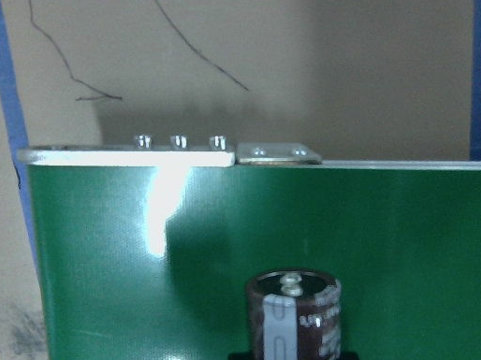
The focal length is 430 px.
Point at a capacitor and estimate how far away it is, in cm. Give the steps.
Pixel: (294, 306)
Endpoints: (254, 357), (338, 357)
Size in pixels = 338 − 254 = 84 px
Actual size ≈ 2.7 cm
Depth = focal length × actual size / size in pixels = 430 × 2.7 / 84 = 13.8 cm
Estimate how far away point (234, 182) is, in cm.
16.5
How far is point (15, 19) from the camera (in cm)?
21.5
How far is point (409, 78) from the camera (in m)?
0.226
